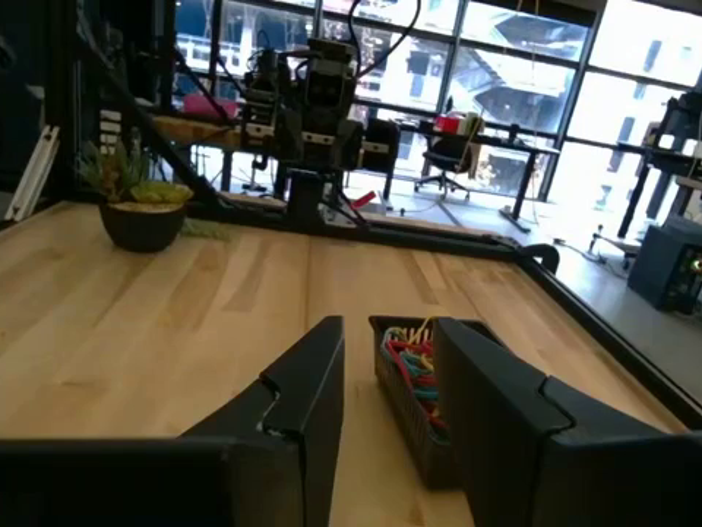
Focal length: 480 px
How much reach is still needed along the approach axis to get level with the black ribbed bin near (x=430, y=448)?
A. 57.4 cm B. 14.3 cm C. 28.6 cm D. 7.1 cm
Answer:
B
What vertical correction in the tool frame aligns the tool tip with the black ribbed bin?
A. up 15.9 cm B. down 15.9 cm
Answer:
B
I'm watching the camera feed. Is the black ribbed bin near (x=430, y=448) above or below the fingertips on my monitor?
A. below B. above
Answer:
A
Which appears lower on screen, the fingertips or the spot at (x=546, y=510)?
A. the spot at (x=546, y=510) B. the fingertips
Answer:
A
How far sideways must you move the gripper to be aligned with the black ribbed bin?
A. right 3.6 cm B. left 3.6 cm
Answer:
A
